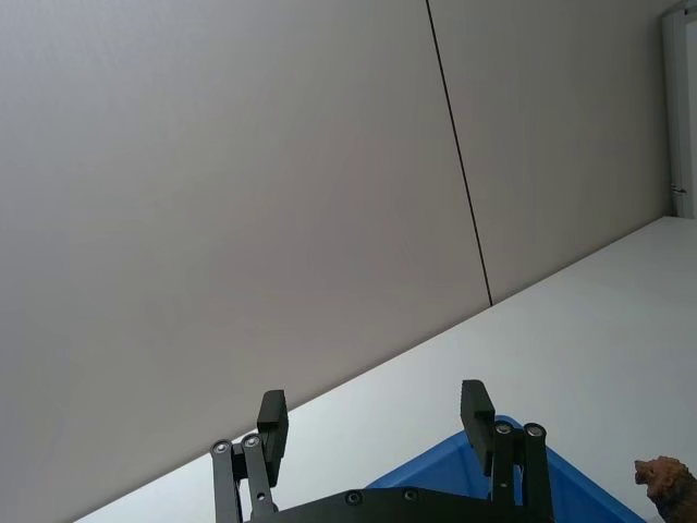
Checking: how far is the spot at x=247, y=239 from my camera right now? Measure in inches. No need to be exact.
Around 20 inches.
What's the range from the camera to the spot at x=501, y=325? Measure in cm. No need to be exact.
About 63 centimetres.
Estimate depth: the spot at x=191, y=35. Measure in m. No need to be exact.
About 0.46 metres from the camera.
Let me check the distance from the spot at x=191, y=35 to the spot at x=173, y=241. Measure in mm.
roughly 225 millimetres
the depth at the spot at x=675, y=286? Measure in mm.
608 millimetres.
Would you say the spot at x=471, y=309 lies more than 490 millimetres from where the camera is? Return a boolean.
True
